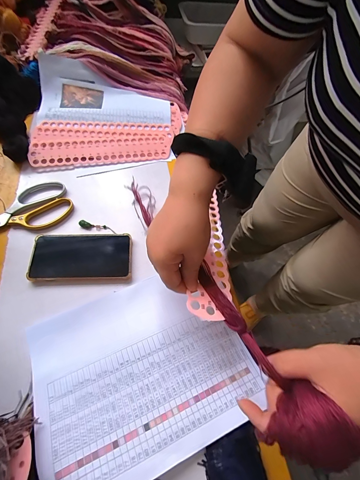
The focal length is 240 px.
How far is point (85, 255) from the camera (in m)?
0.389
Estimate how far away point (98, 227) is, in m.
0.417
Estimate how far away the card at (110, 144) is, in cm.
51.4
